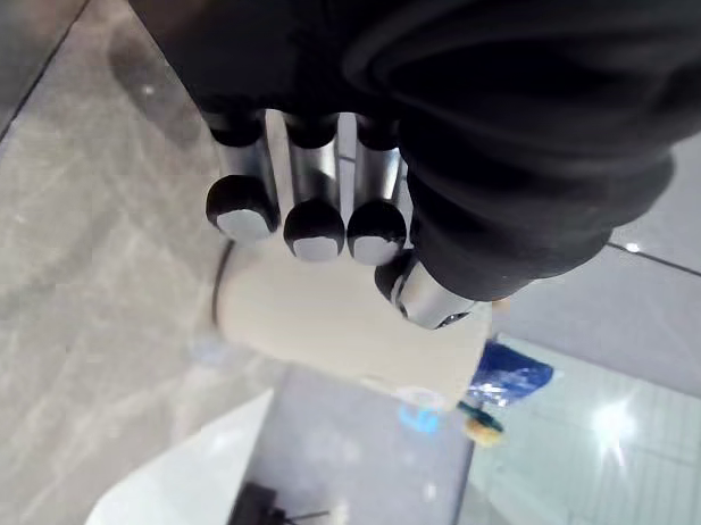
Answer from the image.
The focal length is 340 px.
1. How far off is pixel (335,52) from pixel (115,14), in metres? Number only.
0.066
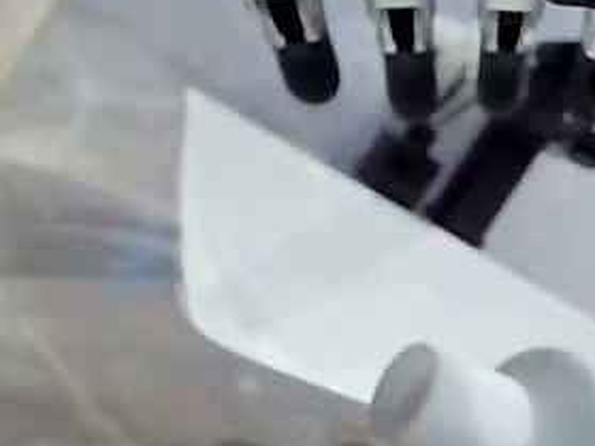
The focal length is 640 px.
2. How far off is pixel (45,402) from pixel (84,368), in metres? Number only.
0.008
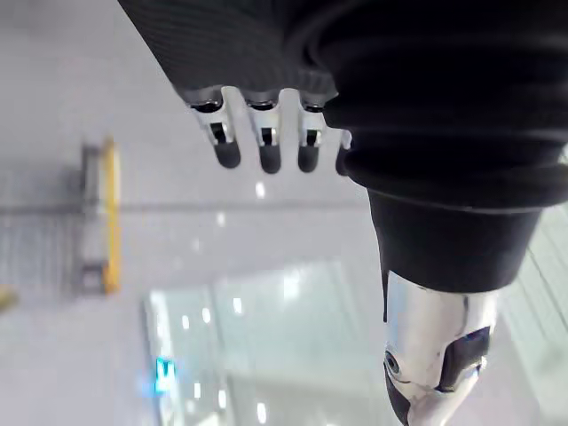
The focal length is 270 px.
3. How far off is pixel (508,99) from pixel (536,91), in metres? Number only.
0.005
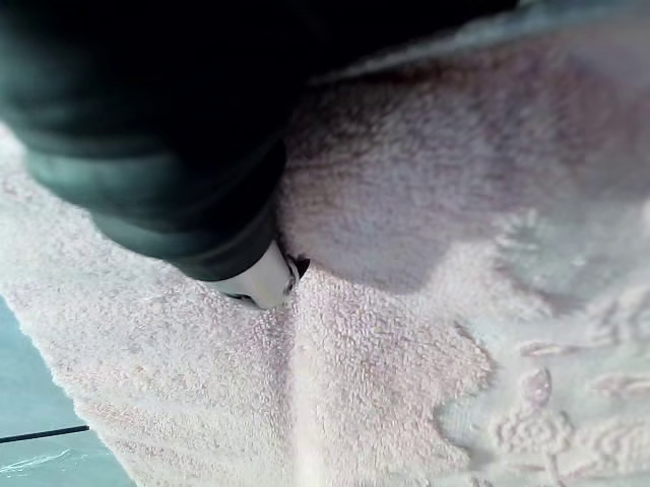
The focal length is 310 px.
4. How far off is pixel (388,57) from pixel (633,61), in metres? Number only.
0.061
